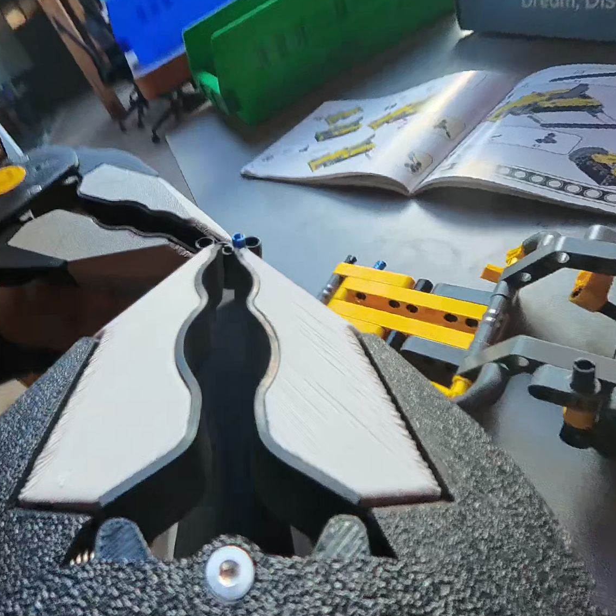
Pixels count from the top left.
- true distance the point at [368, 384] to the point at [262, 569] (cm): 4.1
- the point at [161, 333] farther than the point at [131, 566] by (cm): 4.2
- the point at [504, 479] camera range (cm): 7.4
